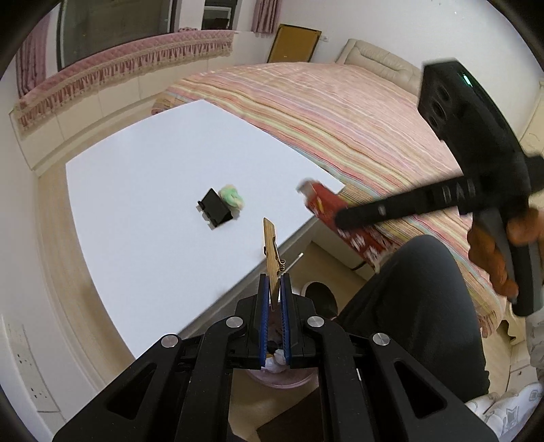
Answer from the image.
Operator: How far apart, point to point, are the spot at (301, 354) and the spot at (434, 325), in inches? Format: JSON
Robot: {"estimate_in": 10}
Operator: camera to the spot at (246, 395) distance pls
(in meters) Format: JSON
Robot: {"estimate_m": 0.47}
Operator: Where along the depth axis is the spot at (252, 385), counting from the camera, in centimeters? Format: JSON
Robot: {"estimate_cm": 50}
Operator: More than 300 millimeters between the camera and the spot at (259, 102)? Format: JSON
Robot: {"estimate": true}
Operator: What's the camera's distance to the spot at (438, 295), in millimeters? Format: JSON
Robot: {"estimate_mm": 204}
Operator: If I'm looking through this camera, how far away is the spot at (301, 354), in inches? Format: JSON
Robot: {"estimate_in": 3}
